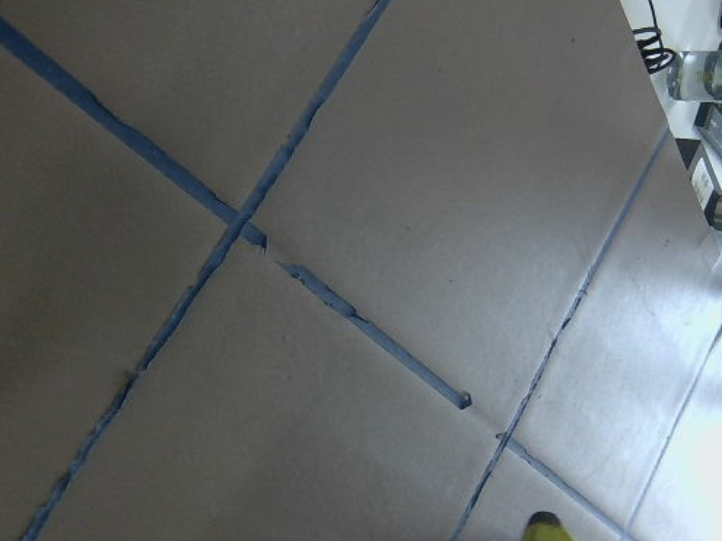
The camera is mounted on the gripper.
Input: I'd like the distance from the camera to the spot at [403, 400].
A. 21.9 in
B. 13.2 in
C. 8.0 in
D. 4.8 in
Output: A. 21.9 in
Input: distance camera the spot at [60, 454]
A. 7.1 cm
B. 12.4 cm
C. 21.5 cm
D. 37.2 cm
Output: D. 37.2 cm
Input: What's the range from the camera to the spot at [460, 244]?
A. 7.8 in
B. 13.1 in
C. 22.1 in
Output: C. 22.1 in
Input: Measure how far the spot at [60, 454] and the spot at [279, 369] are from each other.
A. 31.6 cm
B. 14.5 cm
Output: B. 14.5 cm
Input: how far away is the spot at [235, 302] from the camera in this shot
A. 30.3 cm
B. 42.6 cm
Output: B. 42.6 cm
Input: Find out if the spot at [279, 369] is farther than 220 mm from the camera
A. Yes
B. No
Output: A. Yes
